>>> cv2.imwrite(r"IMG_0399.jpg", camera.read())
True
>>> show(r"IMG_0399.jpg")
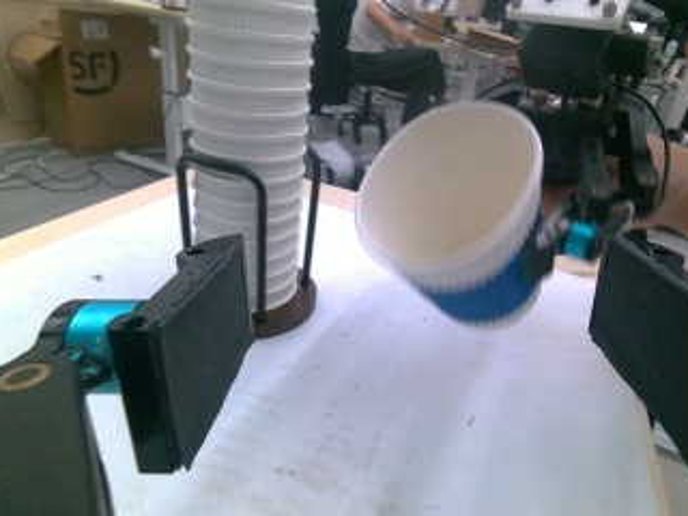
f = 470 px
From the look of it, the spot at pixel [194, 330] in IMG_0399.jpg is 7.7 centimetres from the camera.
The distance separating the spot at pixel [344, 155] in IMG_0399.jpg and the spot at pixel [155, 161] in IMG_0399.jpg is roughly 92.8 centimetres.
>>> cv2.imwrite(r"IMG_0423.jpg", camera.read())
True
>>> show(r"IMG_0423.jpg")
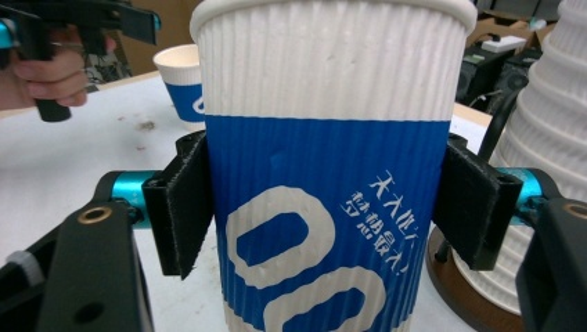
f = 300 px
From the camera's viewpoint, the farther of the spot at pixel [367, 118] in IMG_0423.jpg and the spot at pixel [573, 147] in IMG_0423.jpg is the spot at pixel [573, 147] in IMG_0423.jpg.
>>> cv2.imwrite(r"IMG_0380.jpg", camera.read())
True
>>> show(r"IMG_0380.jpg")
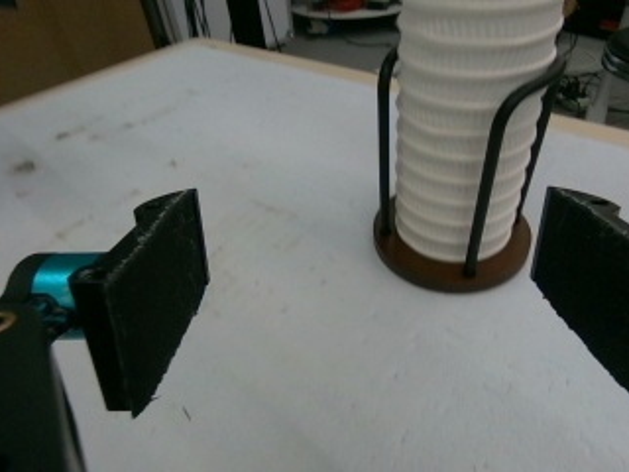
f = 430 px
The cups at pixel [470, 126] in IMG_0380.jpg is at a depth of 20.5 centimetres.
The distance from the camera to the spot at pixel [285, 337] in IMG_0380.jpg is 25.1 centimetres.
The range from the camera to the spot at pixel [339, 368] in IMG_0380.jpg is 23.2 centimetres.
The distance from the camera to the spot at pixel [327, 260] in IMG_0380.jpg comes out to 29.6 centimetres.
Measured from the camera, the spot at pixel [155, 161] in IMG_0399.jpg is 232.1 centimetres away.
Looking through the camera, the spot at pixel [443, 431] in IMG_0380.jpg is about 20.0 centimetres away.
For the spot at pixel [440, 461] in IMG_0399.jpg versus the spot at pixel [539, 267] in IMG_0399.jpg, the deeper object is the spot at pixel [440, 461] in IMG_0399.jpg.
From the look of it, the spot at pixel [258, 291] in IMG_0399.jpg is 34.0 centimetres from the camera.
